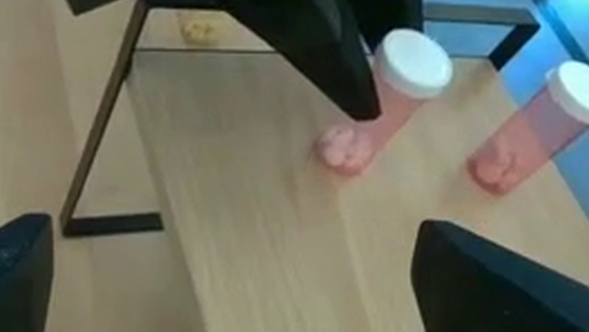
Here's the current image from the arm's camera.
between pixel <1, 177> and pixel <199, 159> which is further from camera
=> pixel <1, 177>
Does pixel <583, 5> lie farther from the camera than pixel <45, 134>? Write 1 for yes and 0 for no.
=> 1
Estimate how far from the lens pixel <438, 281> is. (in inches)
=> about 4.1 inches
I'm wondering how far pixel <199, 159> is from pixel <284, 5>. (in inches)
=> about 2.8 inches
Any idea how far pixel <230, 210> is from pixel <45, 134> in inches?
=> about 7.7 inches
